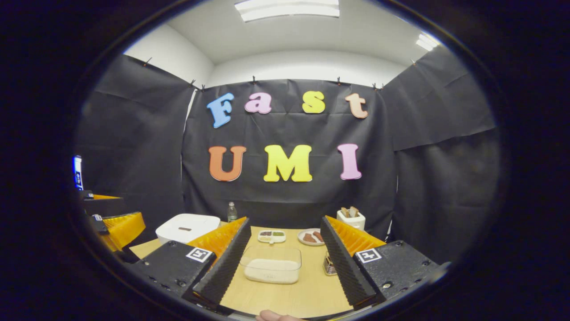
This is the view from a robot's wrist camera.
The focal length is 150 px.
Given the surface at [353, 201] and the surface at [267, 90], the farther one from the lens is the surface at [267, 90].
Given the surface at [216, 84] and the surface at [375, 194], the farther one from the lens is the surface at [216, 84].
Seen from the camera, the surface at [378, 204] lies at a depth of 96.8 centimetres.
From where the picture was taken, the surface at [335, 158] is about 105.7 centimetres away.
